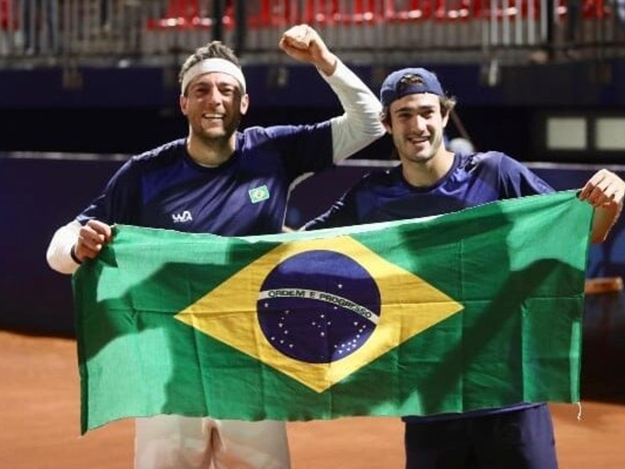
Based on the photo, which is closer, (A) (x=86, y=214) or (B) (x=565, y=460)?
(A) (x=86, y=214)

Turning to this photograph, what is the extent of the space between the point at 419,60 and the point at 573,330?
10.7 metres

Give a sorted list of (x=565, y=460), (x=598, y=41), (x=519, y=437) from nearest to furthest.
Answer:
(x=519, y=437), (x=565, y=460), (x=598, y=41)

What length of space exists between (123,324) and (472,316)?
1257 millimetres

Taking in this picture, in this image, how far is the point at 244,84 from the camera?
5.76m

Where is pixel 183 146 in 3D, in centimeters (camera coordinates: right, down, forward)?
(-47, -32, 580)

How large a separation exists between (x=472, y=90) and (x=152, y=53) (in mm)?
3724

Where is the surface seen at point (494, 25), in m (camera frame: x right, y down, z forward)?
(1.76, -2.02, 15.30)

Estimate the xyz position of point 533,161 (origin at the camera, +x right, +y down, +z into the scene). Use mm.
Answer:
(2295, -756, 16377)

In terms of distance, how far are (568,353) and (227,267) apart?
1233 mm

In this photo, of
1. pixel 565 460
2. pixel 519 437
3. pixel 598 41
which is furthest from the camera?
pixel 598 41

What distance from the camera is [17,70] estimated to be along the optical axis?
18.2 metres

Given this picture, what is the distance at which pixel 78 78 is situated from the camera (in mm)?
17771

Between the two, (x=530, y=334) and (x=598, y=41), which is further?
(x=598, y=41)

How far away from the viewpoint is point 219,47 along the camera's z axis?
226 inches

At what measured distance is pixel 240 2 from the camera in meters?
16.6

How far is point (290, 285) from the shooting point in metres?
5.56

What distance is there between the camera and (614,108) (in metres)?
15.3

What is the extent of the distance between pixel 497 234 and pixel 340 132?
793mm

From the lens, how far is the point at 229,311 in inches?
222

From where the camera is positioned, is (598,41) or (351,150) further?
(598,41)

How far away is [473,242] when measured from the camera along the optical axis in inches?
213

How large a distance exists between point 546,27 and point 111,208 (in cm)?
985
